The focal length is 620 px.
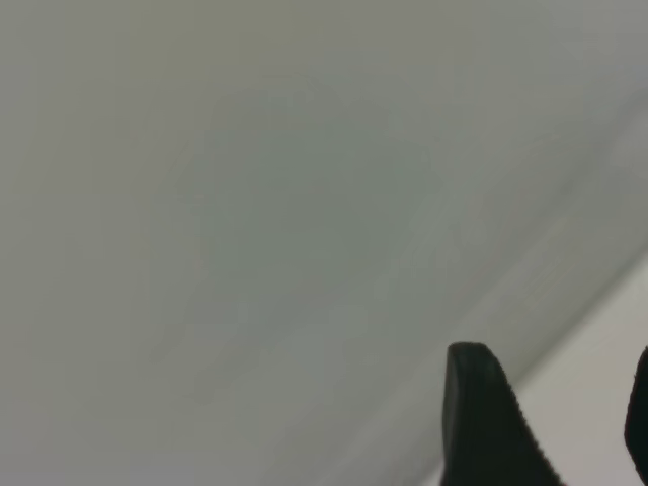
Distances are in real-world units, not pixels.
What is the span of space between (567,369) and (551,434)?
0.05 m

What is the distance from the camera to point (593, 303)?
486 millimetres

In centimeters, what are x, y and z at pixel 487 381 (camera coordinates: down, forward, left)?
(2.2, 10.6, -2.7)

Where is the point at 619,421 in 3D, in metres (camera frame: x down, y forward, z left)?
(0.116, 0.426, -0.196)

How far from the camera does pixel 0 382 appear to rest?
0.29m

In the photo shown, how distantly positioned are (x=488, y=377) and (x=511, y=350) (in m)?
0.41

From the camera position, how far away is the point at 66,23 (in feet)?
0.78

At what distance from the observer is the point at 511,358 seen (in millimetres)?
500

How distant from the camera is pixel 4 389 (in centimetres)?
28.8

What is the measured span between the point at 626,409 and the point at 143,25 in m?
0.38

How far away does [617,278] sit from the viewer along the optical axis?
48.6 centimetres

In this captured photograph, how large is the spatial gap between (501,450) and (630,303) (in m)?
0.43

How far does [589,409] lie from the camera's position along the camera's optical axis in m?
0.44

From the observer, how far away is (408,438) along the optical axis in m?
0.50

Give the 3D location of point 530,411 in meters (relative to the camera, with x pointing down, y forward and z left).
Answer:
(0.121, 0.468, -0.149)

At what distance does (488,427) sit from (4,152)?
22.6 cm

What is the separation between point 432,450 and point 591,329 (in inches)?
6.09

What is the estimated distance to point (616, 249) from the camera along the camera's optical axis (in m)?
0.49
